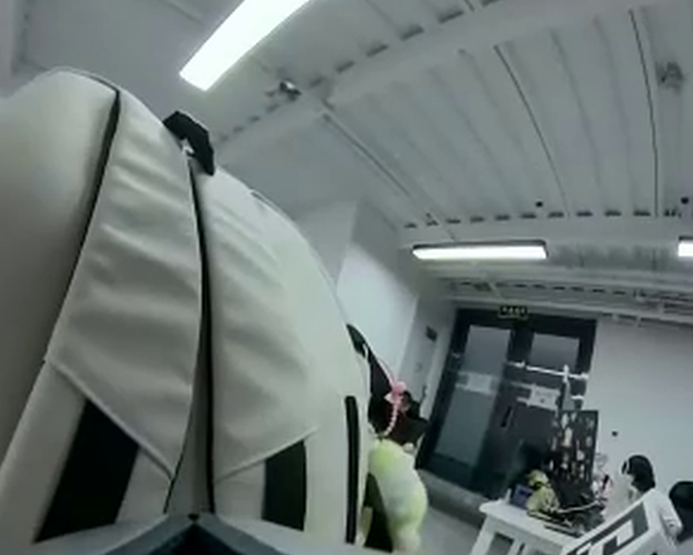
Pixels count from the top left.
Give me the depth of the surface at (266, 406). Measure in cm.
16.3 cm.
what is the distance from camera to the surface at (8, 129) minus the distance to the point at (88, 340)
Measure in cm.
2.3 cm.
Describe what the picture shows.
A large white object with black trim fills the left side of a tilted view of a white room, with ceiling lights, dark double doors and a cluttered white table in the background.
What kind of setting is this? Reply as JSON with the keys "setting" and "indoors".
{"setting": "room with white walls and a white beamed ceiling", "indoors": true}
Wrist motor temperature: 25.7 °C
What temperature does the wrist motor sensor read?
The wrist motor temperature reads 25.7 °C.
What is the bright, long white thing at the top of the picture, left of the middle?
It is a ceiling light that is switched on.
